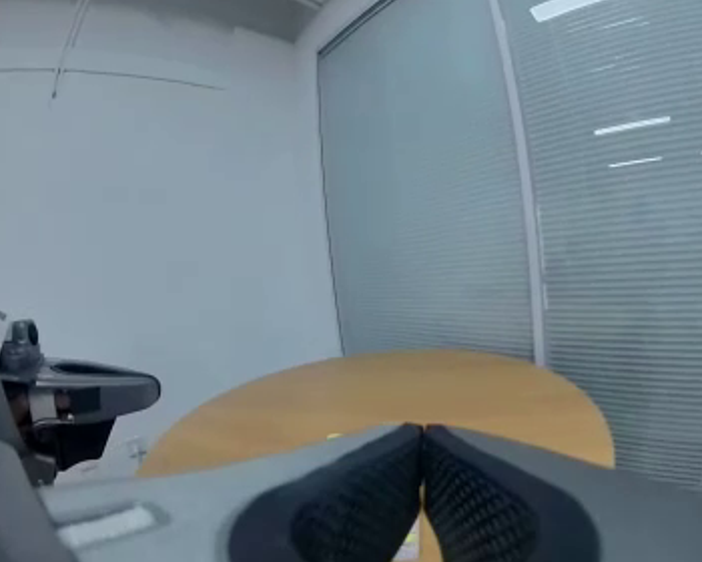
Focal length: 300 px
**Question:** At what distance from the camera does the table at pixel [382, 386] appear?
**Answer:** approx. 0.82 m

**Question:** Give me the difference in range between pixel [267, 49] and pixel [498, 229], the first being farther.
**Answer:** approx. 0.82 m

**Question:** Judging by depth only, is pixel [426, 263] nearer to the viewer than pixel [257, 131]?
**Answer:** yes

